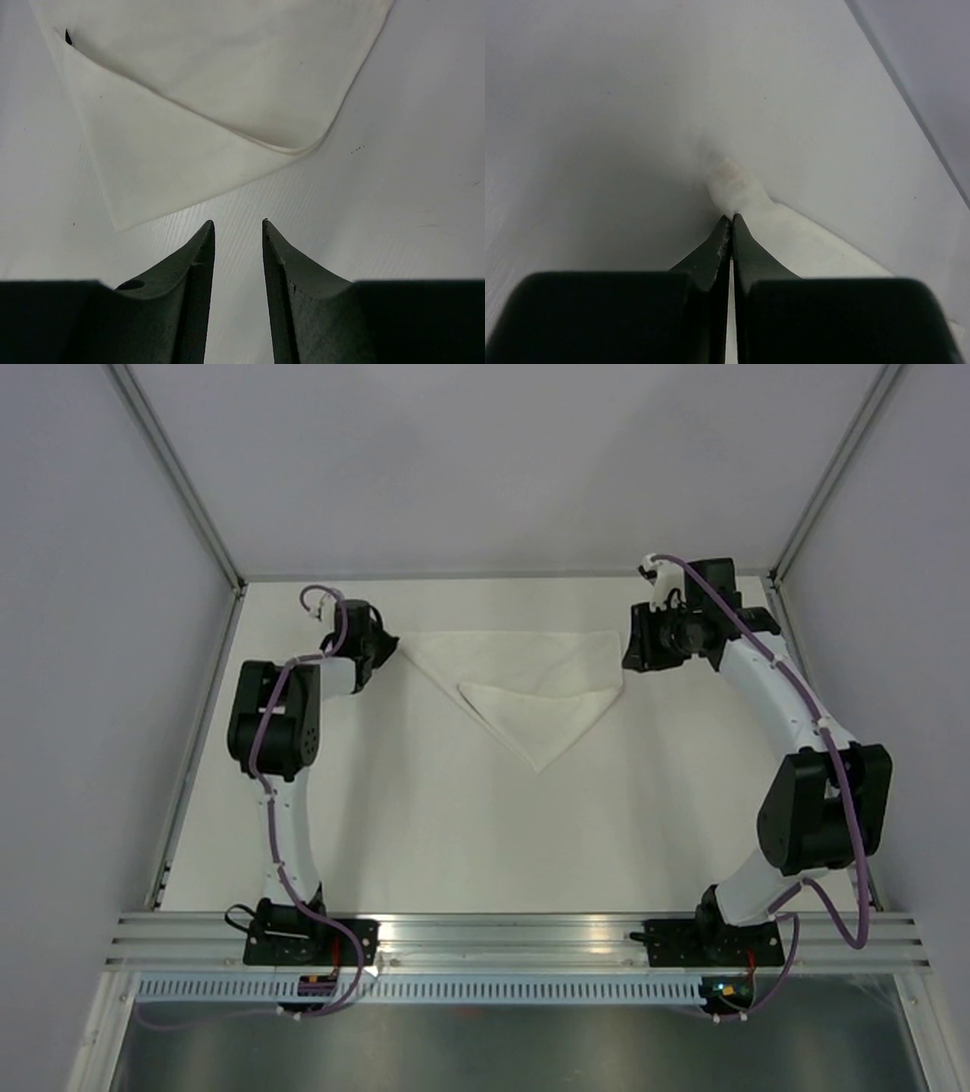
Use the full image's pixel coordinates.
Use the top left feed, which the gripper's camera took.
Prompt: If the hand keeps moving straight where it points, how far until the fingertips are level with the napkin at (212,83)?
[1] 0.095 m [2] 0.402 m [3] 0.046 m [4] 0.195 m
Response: 4

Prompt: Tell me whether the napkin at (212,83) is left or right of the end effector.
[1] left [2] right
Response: 1

